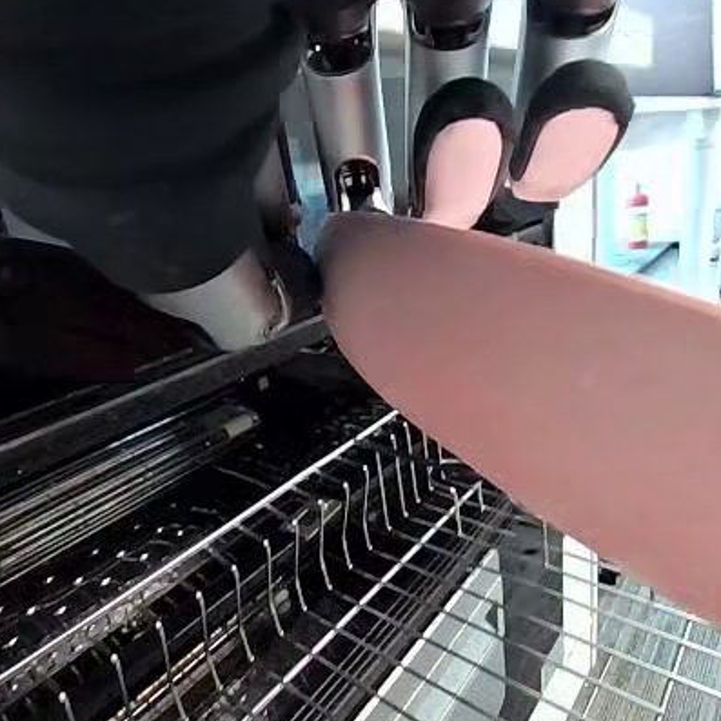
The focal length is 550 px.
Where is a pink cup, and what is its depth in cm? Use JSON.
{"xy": [629, 436], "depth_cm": 6.1}
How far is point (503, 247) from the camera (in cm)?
7.1
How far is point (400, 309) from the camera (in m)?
0.085
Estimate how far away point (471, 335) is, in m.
0.075
